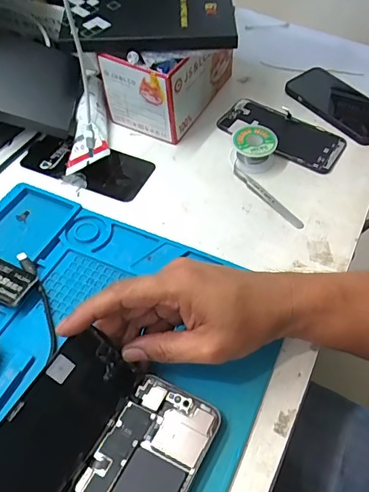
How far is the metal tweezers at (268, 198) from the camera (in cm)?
49.4
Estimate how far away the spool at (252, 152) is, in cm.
51.9
